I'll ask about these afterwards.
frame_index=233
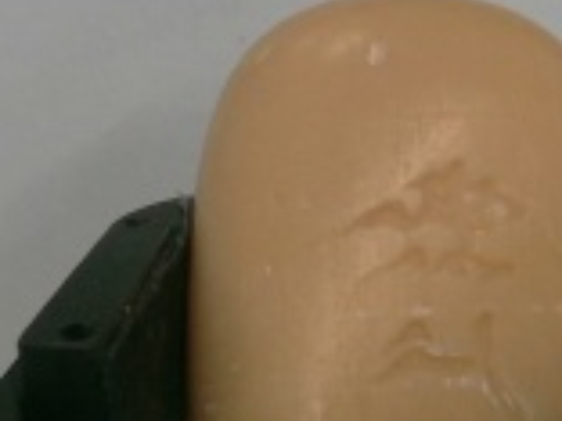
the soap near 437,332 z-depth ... 3.0 inches.
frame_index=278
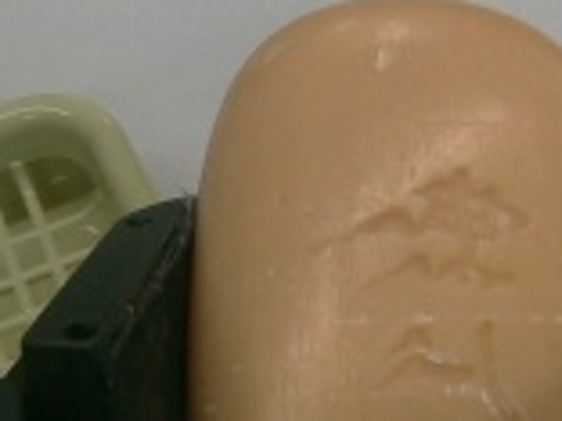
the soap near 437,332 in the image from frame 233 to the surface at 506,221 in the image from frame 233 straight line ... 0.6 inches.
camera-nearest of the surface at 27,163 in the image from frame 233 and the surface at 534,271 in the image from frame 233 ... The surface at 534,271 in the image from frame 233.
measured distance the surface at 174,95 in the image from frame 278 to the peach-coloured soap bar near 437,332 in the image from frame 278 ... 6.4 inches.
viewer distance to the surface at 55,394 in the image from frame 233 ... 2.7 inches.
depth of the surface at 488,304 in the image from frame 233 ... 3.0 inches.
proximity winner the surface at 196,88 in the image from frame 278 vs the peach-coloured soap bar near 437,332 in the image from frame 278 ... The peach-coloured soap bar near 437,332 in the image from frame 278.
